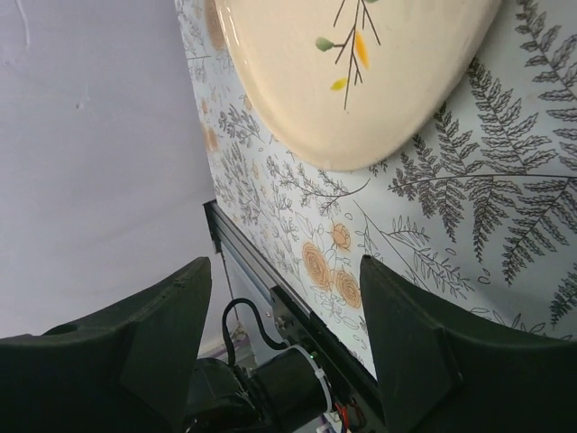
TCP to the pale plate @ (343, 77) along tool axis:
0.08 meters
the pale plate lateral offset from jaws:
0.03 meters right
